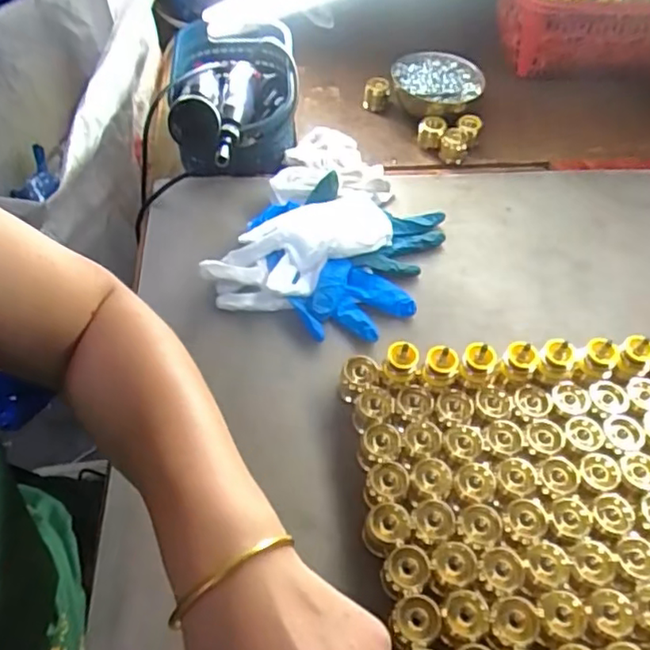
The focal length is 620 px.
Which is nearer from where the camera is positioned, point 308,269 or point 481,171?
point 308,269

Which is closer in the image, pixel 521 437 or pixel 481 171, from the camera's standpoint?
pixel 521 437

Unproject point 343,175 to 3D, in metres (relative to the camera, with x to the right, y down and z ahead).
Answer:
(0.020, -0.161, 0.666)

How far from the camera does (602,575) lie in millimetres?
422

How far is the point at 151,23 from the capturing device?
722 millimetres

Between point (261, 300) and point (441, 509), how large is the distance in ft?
0.802

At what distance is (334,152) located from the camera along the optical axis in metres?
0.704

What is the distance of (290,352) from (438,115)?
360mm

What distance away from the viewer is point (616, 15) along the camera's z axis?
29.08 inches

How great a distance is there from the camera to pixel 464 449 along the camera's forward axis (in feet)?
1.548

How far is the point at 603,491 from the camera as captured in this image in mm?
457

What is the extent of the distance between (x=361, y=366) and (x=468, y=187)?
0.963 feet

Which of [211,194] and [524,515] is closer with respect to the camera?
[524,515]

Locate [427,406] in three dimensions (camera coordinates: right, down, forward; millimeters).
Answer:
(82, 65, 496)

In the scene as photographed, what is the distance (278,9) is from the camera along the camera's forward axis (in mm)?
882

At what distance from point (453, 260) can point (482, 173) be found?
0.149m

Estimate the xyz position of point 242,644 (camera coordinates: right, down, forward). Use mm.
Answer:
(-32, 123, 239)

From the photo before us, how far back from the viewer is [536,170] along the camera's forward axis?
71.8 centimetres

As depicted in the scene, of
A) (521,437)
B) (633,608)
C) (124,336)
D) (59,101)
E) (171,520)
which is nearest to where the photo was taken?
(171,520)

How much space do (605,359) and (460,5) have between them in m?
0.450

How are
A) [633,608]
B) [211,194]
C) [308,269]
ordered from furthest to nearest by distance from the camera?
[211,194] > [308,269] > [633,608]

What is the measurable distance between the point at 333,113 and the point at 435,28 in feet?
0.511

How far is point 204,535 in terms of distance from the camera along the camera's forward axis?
0.264 meters
